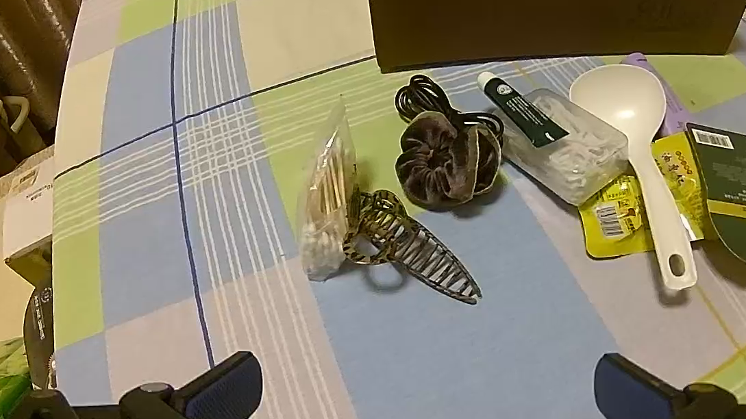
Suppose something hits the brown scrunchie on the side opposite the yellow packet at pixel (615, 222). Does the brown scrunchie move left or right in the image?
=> right
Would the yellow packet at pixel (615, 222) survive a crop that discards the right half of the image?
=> no
